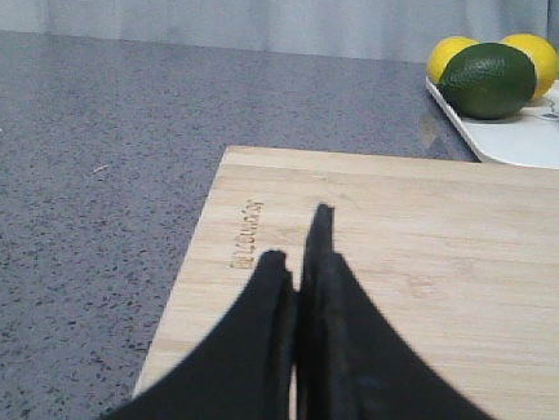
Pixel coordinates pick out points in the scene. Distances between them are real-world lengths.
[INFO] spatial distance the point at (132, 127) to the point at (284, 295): 40 cm
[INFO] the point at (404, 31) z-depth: 76 cm
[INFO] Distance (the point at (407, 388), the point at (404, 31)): 74 cm
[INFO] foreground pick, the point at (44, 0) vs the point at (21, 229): The point at (21, 229)
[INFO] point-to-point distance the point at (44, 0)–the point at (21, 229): 51 cm
